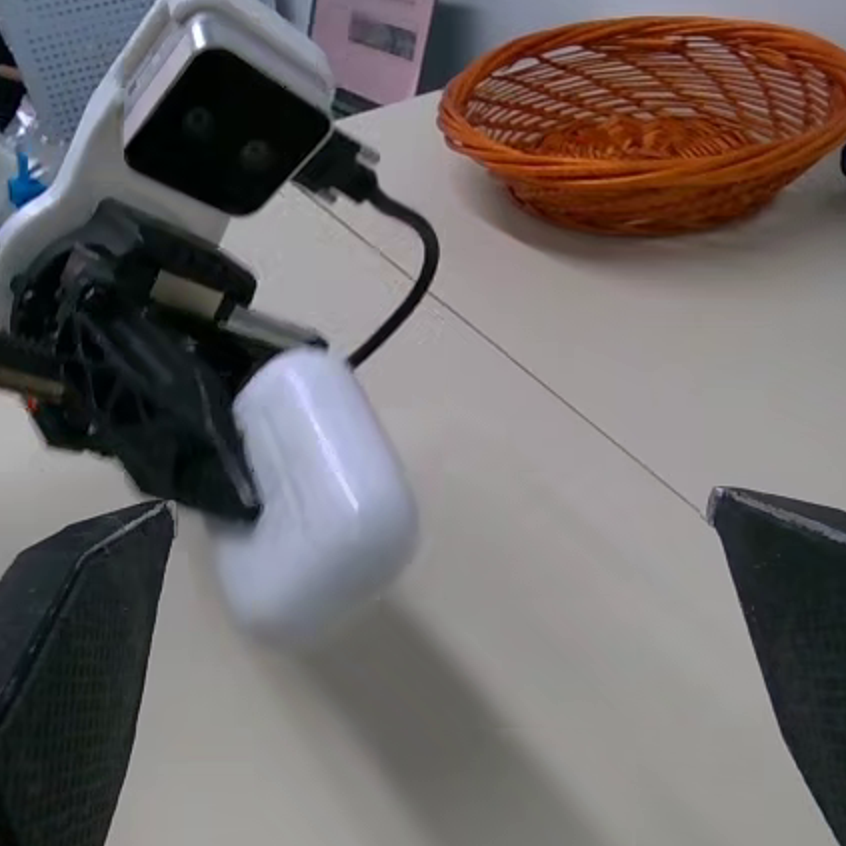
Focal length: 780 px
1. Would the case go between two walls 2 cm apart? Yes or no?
No.
